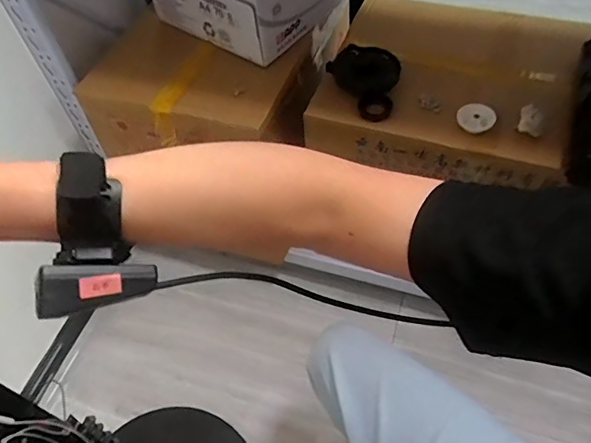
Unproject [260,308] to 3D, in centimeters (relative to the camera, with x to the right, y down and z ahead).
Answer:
(-9.3, 23.0, 133.4)

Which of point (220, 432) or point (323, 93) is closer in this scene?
point (323, 93)

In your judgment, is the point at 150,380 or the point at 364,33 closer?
the point at 364,33

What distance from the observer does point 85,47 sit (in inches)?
44.50

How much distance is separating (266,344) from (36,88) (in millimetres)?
799

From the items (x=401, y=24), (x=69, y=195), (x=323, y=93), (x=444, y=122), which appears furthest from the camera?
(x=401, y=24)

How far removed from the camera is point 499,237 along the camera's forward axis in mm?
276

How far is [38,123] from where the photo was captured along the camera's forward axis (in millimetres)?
1140

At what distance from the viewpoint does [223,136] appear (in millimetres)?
967

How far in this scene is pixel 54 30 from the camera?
1032mm

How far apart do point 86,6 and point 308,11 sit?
0.55m

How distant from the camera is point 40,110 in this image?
1121mm

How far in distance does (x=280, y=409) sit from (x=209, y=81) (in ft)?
2.51

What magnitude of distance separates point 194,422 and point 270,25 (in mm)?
871

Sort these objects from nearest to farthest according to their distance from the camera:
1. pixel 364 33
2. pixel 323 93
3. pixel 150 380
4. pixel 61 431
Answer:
pixel 61 431 < pixel 323 93 < pixel 364 33 < pixel 150 380

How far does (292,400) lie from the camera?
1.20 metres

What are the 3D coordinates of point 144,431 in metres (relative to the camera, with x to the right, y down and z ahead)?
(-0.338, 0.472, 1.123)

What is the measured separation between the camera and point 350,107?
888 mm

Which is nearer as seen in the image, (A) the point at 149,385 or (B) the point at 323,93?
(B) the point at 323,93

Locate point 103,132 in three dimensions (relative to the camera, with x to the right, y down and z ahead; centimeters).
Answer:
(-41.5, -19.3, 108.7)

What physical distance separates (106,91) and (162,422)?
0.73 meters

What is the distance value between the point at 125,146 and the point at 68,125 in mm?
195

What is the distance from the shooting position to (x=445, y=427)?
65.0 cm
